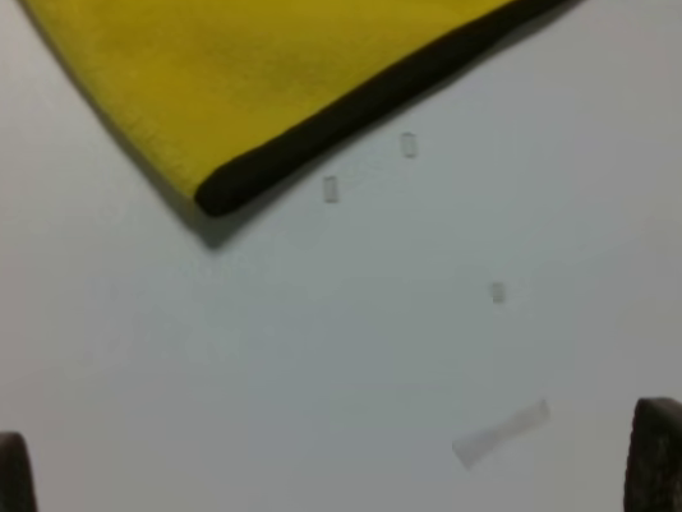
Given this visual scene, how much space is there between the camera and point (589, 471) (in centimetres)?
26.6

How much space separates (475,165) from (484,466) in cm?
10.2

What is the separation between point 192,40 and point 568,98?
134mm

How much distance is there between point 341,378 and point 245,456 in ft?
0.13

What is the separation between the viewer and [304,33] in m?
0.27

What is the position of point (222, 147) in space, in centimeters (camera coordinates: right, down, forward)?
(-3.9, -3.6, 25.6)

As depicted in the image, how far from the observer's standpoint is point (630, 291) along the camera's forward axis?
0.28m

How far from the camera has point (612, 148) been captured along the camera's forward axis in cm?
28.1

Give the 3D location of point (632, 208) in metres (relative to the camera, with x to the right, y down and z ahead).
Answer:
(0.104, -0.017, 0.280)

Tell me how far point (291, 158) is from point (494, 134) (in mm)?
73

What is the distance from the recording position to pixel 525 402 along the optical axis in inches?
10.45

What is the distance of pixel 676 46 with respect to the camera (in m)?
0.29

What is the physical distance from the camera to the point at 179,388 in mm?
246

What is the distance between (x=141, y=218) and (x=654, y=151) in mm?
182

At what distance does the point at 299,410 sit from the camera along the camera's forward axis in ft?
0.83

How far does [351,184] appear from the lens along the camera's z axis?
10.37 inches

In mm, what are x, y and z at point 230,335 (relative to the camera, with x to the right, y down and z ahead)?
(-36, 26, 251)

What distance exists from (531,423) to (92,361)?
0.478 ft
